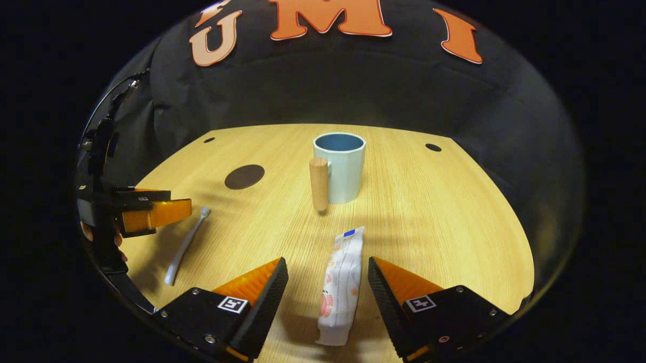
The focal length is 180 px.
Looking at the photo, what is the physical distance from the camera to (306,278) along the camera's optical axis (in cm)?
16.2

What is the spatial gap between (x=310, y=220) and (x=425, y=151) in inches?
14.62

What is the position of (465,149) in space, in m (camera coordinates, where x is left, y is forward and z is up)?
(-0.573, 0.506, 0.155)

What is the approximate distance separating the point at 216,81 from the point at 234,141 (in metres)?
0.345

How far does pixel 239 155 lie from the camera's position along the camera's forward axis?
40.9cm

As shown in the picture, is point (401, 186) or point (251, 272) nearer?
point (251, 272)

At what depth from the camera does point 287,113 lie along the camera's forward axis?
59.2 cm

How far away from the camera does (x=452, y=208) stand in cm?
23.4

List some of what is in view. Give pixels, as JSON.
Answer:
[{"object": "toothpaste", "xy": [341, 285]}]

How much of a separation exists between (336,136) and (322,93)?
37.2 centimetres

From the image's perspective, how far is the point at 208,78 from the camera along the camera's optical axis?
0.469 metres

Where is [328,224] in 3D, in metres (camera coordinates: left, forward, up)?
(-0.008, 0.227, -0.066)

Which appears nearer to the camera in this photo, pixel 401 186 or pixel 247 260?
pixel 247 260

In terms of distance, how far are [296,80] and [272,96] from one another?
113 mm

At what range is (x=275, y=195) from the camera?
0.280 meters

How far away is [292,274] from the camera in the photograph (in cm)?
16.5

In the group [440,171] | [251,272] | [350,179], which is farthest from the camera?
[440,171]

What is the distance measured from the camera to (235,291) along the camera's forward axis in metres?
0.077
